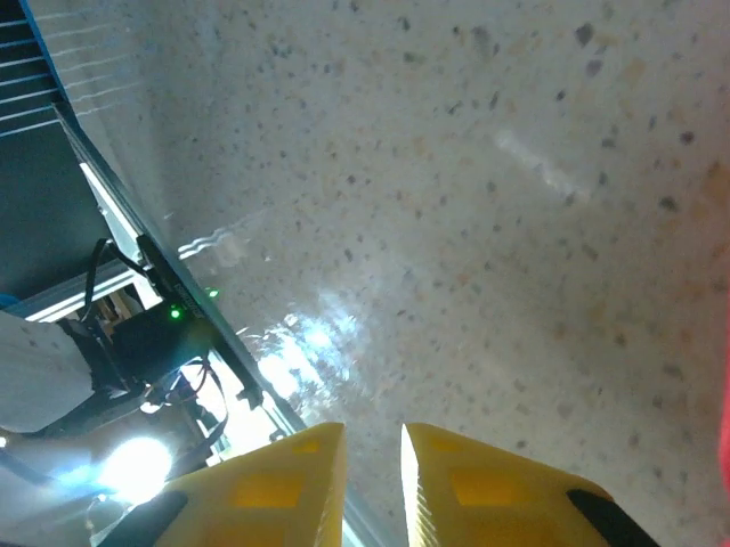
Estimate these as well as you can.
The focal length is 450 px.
[request] How far is the surface at <532, 331> away from the surface at <400, 468> (millimetres)?
[reply] 129 millimeters.
[request] What is the distance between the camera and the surface at <128, 50> (millimetres)?
[reply] 213 millimeters.
[request] Could you work out the distance between the surface at <330, 24> and the surface at <355, 146> (millimetres)?
[reply] 27 millimeters.
[request] Which object has the greater depth, the surface at <532, 331> or the surface at <400, 468>?
[reply] The surface at <400, 468>.
[request] camera distance: the surface at <105, 97> less than the surface at <330, 24>? Write 1 for yes and 0 for no.
[reply] 0
[request] Does the surface at <355, 146> lie beyond 200 millimeters of the camera? Write 1 for yes and 0 for no.
[reply] 0
[request] Need depth of the surface at <548, 438> from the camera. In millimetres, please.
[reply] 108 millimeters.
[request] For the log: distance between the surface at <548, 438> and the surface at <128, 50> (millimetres)?
[reply] 242 millimeters.
